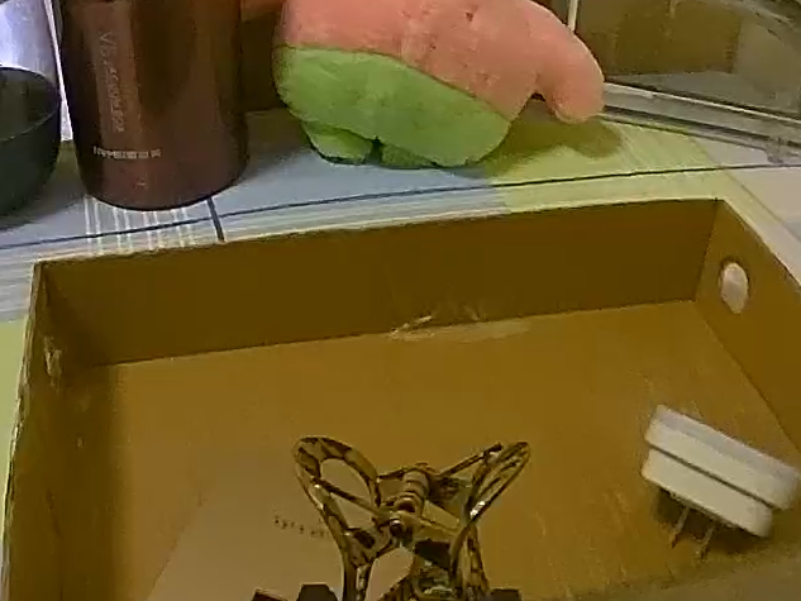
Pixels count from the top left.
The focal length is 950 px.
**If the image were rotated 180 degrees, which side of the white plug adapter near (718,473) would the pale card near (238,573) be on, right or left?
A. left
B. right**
B

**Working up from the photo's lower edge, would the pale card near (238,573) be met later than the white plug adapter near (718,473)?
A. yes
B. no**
B

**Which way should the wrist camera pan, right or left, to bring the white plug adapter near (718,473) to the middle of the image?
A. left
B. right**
B

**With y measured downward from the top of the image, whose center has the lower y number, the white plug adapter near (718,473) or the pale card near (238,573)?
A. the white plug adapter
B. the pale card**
A

